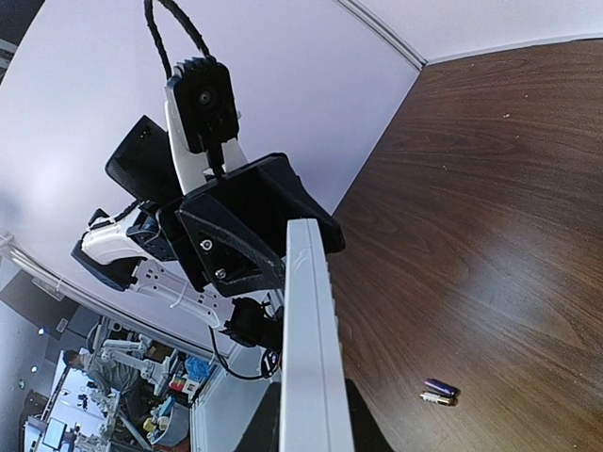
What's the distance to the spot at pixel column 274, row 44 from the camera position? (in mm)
Around 683 mm.
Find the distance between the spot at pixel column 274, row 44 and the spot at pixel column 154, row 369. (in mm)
Around 1379 mm.
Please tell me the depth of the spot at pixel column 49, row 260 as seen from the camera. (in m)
Around 0.648 m.
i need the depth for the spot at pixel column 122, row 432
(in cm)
Around 264.6 cm.
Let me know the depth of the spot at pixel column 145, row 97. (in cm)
Around 63.3 cm.
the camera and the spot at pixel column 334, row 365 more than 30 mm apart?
Yes.
